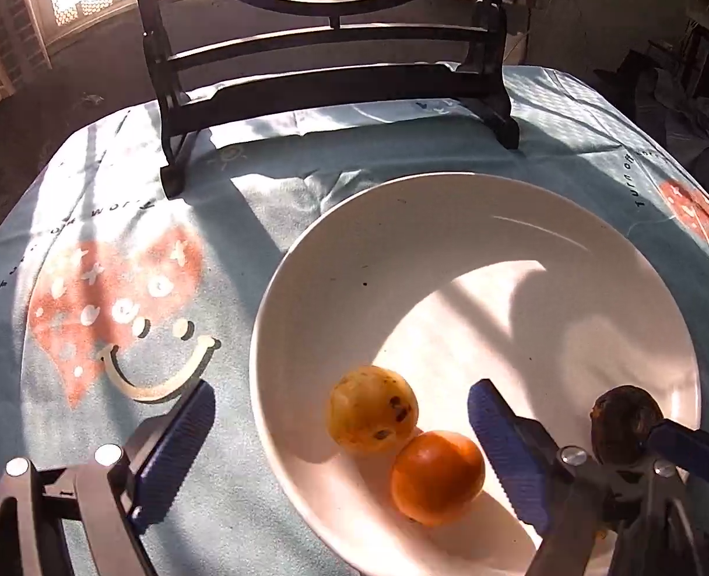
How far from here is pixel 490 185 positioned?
0.235 m

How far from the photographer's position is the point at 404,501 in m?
0.115

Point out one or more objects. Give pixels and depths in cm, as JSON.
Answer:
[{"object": "spotted yellow fruit", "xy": [372, 409], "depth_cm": 13.3}, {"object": "orange", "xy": [438, 476], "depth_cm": 11.5}, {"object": "white plate", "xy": [603, 264], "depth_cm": 20.7}, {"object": "dark brown fruit", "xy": [622, 421], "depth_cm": 12.9}]

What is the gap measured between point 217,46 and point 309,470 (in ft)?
1.124

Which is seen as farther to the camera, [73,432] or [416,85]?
[416,85]

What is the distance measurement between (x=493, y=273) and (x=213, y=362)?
0.178m

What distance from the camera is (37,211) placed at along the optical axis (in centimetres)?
27.2

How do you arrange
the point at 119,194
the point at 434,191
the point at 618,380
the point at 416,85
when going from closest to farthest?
the point at 618,380, the point at 434,191, the point at 119,194, the point at 416,85

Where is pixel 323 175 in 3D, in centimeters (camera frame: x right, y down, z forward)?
(-2.4, -9.0, 27.8)

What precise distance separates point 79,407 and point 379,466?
0.575 feet

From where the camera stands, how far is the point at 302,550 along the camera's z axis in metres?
0.127

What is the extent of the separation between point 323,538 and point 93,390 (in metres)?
0.160

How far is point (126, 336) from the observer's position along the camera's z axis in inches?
7.51

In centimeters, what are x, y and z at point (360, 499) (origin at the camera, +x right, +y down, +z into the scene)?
(0.3, 8.8, 13.1)

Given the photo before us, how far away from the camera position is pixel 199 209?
256 mm

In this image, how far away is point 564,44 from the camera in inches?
31.74

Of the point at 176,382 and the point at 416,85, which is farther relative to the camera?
the point at 416,85

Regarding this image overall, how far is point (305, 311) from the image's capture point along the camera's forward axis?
0.184 meters
